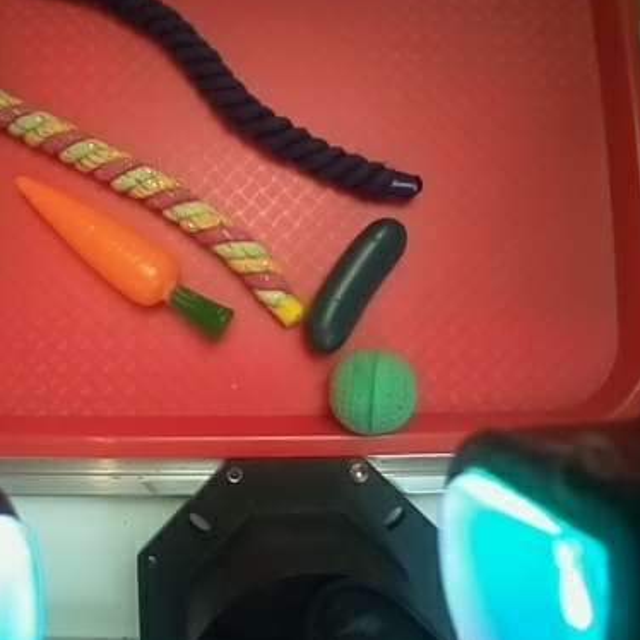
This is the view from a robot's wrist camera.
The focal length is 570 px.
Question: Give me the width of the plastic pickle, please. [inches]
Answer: I'd say 0.9 in.

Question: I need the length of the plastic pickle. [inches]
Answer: Best guess, 2.8 in.

